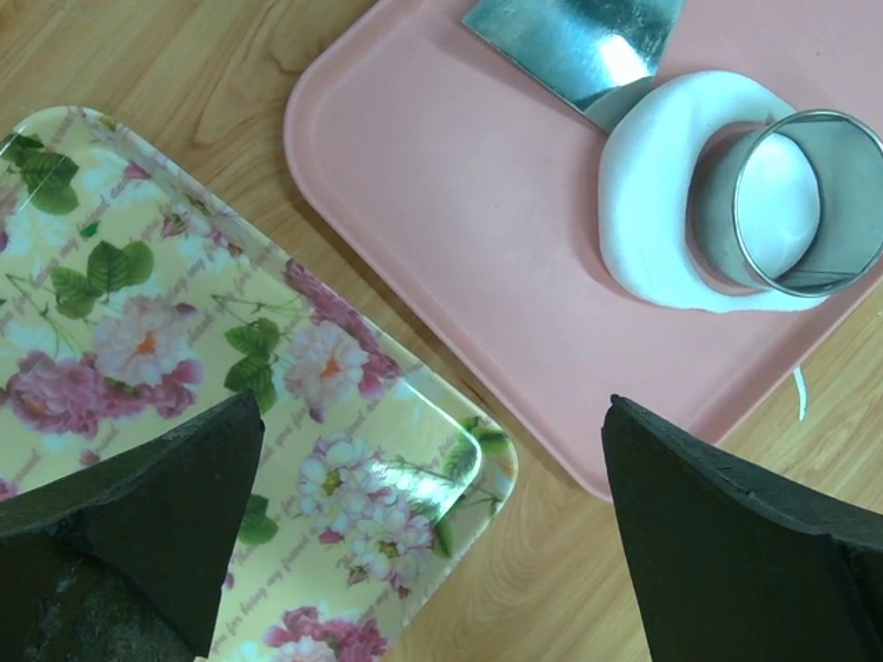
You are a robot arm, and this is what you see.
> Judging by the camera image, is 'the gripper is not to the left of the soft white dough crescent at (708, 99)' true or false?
false
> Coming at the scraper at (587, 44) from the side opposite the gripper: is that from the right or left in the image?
right
